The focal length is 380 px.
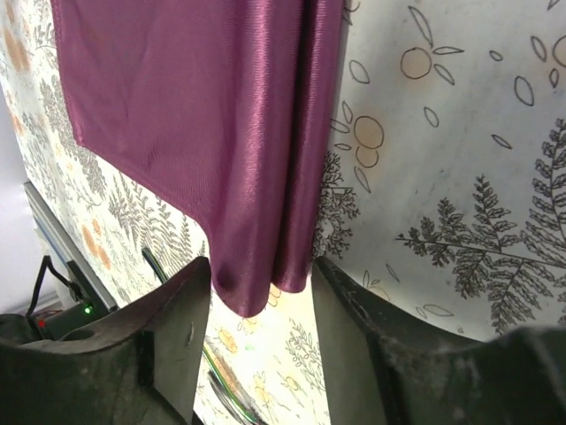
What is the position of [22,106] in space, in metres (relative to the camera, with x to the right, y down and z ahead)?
(-0.320, -0.130, 0.449)

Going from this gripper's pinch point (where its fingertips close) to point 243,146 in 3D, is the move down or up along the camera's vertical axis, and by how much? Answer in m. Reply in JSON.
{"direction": "up", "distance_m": 0.042}

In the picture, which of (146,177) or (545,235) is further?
(146,177)

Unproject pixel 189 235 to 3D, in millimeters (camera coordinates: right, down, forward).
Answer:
(-58, 14, 233)

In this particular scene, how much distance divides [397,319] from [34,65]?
410mm

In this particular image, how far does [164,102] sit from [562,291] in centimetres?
16.8

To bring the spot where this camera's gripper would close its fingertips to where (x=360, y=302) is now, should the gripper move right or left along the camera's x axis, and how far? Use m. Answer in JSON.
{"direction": "right", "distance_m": 0.028}

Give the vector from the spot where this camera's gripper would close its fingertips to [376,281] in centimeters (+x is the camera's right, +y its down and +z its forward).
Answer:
(4.2, 0.4, -1.1)

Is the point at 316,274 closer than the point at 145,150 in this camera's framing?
Yes

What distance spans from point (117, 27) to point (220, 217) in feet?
0.41

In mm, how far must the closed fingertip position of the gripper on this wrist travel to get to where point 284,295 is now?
40

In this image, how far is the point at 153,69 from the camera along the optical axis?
18.0cm

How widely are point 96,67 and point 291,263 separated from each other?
0.18 metres

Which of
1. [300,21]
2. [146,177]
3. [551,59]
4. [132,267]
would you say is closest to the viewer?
[551,59]

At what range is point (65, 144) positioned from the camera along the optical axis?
1.204ft

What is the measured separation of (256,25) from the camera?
0.11m

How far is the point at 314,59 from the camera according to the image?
0.374 ft

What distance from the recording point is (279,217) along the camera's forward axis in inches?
5.52

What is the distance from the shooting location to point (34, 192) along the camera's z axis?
2.025ft

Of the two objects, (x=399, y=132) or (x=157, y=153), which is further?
(x=157, y=153)

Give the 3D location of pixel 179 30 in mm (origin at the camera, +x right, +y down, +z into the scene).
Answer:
(-43, -75, 156)

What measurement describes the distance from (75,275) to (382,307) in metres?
0.53

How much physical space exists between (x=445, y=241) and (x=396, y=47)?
0.06m

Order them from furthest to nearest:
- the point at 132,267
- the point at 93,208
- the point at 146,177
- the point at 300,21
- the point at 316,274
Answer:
the point at 93,208 → the point at 132,267 → the point at 146,177 → the point at 316,274 → the point at 300,21

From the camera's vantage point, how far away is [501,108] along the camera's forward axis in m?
0.09

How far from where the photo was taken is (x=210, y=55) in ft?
0.48

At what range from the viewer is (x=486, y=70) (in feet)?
0.30
